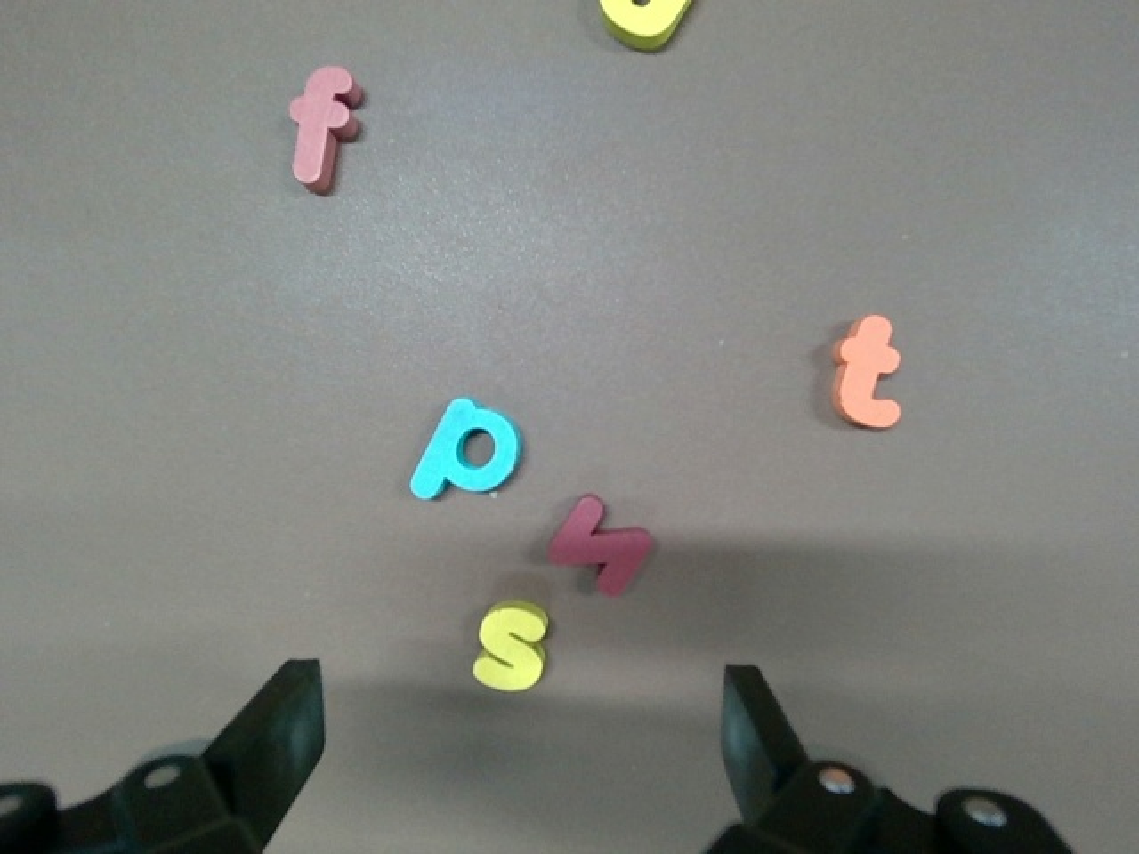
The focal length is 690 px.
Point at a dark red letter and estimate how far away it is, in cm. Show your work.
Location: (602, 541)
Edges: (562, 522), (636, 572)
Size in pixels = sqrt((636 - 562)^2 + (572 - 522)^2) = 89 px
True size: about 2.5 cm
Distance from the camera = focal length * true size / size in pixels = 690 * 2.5 / 89 = 19.4 cm
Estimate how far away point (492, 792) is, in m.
0.21
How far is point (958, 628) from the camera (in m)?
0.20
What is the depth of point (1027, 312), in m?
0.20
